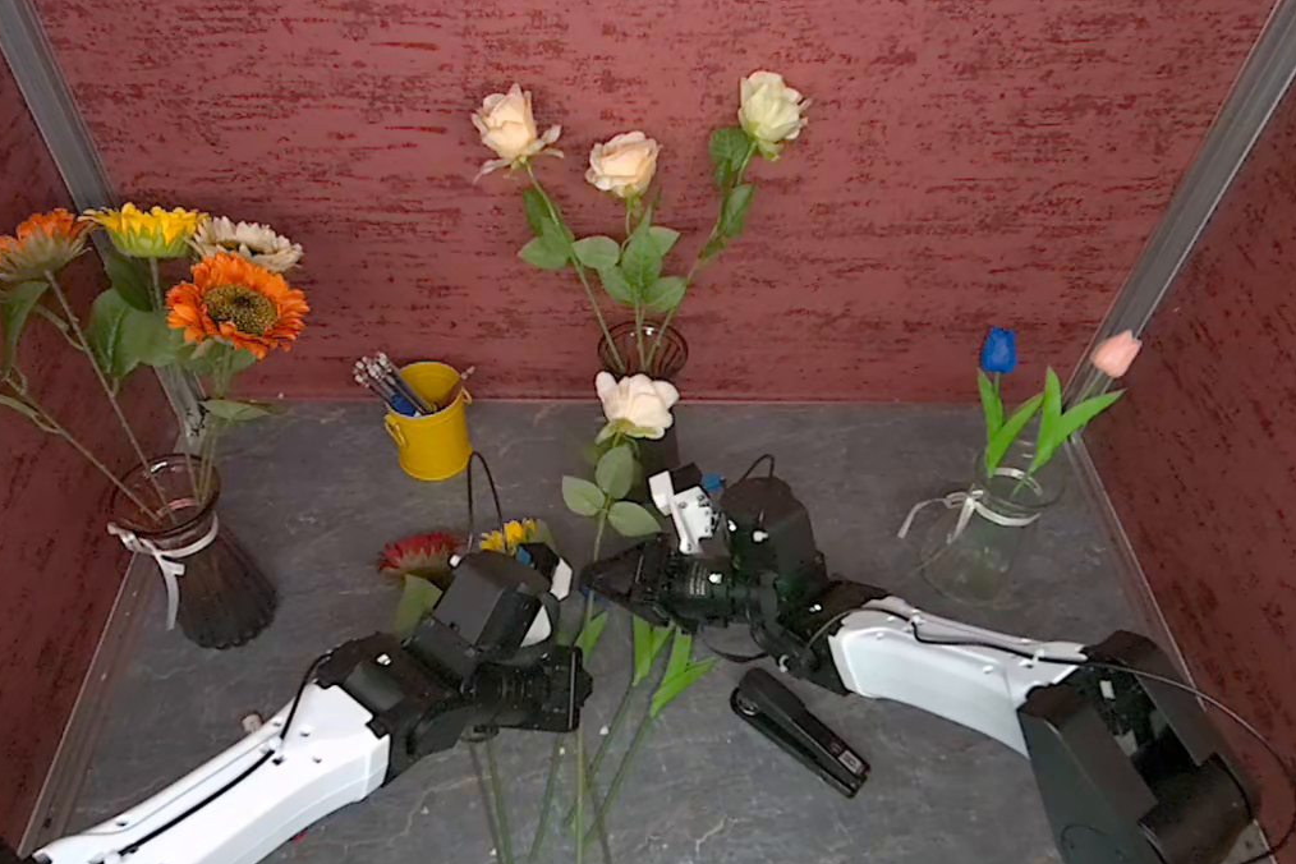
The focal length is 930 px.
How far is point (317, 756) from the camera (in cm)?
52.0
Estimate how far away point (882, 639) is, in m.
0.638
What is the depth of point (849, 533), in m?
1.105
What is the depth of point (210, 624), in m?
0.985
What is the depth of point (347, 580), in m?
1.057
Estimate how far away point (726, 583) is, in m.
0.772
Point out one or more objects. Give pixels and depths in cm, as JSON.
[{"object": "orange gerbera flower", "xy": [45, 242], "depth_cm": 74.6}, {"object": "cream gerbera flower", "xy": [219, 234], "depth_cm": 80.0}, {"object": "blue tulip in vase", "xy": [998, 345], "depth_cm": 89.0}, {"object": "pink tulip", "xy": [1062, 417], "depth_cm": 91.9}, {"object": "yellow pen cup", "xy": [436, 445], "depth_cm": 110.8}, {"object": "black stapler", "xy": [759, 698], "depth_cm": 91.9}]
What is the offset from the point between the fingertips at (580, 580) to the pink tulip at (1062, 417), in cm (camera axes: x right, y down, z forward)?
47.8, -15.7, 5.6
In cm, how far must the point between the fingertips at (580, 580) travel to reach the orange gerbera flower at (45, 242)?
52.9
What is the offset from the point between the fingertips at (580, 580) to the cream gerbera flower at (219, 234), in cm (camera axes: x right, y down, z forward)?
-31.2, -30.5, -6.3
